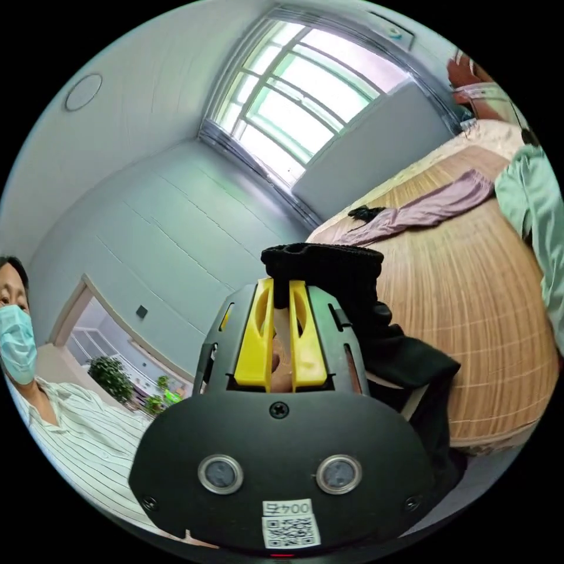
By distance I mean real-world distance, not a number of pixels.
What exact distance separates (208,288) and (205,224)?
94.7cm

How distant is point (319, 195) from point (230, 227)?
5.252 ft

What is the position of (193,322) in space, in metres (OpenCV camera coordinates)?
(-1.068, 0.447, 1.777)

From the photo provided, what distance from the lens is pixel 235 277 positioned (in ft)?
7.23

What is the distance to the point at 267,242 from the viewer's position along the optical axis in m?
2.61

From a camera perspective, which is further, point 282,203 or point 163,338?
point 282,203

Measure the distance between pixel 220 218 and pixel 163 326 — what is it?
171.0cm

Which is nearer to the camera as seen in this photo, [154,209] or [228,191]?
[154,209]

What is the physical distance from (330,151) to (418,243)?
90.71 inches

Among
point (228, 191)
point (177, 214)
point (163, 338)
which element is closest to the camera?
point (163, 338)

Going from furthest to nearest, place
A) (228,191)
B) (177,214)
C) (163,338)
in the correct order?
(228,191), (177,214), (163,338)

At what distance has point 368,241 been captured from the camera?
0.84m

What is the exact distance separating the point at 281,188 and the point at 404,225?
2.63m

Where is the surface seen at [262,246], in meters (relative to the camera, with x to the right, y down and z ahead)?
(-0.307, -0.611, 2.495)

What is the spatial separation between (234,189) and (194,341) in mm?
2476

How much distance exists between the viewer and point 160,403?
2.20m

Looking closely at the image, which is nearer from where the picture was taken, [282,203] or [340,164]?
[340,164]

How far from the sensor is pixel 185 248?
190.9cm

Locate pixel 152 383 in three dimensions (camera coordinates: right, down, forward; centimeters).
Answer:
(-375.8, 284.5, 330.7)

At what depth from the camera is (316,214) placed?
2.85 m

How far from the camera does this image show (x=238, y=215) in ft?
8.04

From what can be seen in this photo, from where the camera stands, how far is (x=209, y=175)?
7.534 feet

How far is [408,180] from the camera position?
2.965ft
